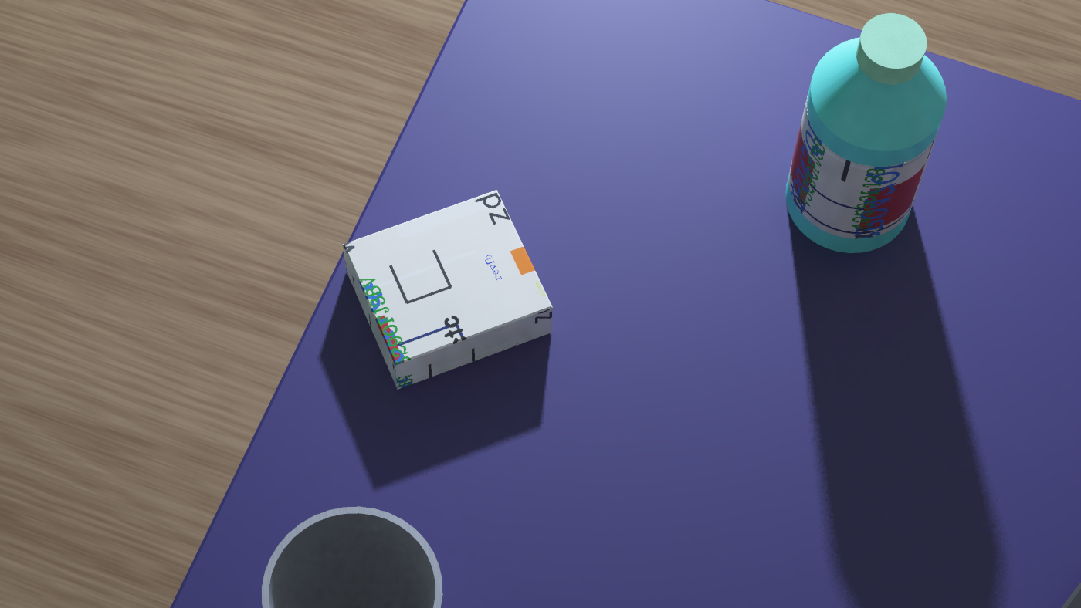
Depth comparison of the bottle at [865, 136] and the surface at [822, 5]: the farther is the surface at [822, 5].
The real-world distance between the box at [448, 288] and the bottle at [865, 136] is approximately 21.1 cm.
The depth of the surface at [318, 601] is 96.0 cm.
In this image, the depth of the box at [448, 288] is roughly 103.8 cm.
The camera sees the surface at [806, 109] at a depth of 102.4 cm.
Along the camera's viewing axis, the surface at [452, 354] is 103.5 cm out.
